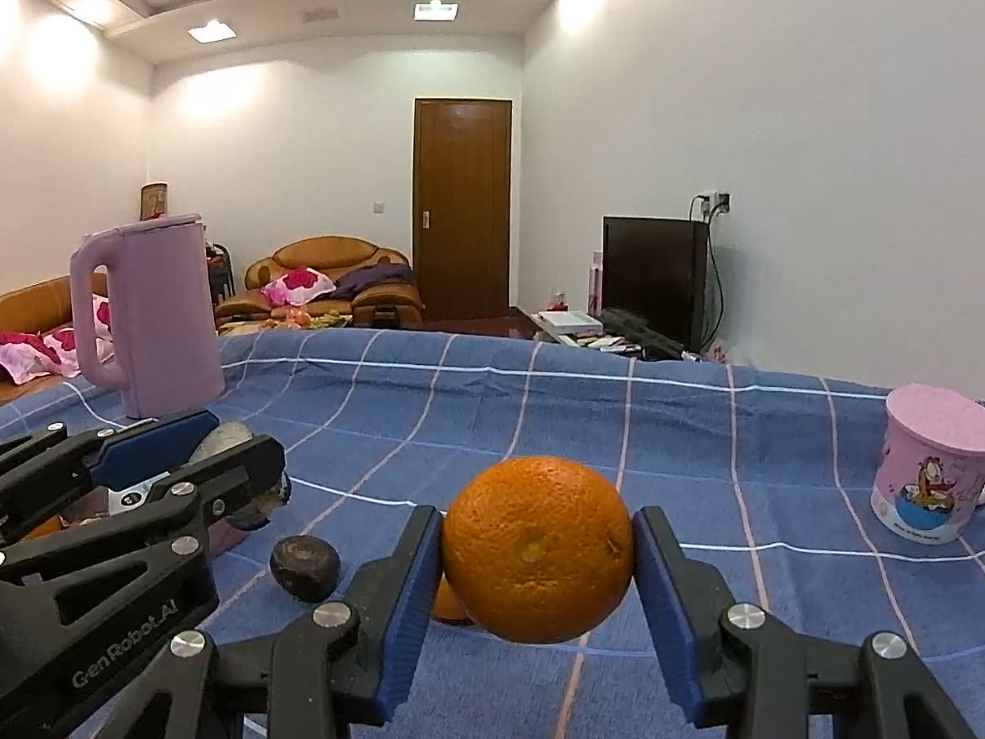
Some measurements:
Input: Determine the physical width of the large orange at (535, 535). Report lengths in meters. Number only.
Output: 0.043
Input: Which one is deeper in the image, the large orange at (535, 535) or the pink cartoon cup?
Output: pink cartoon cup
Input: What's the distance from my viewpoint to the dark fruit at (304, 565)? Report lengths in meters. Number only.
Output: 0.221
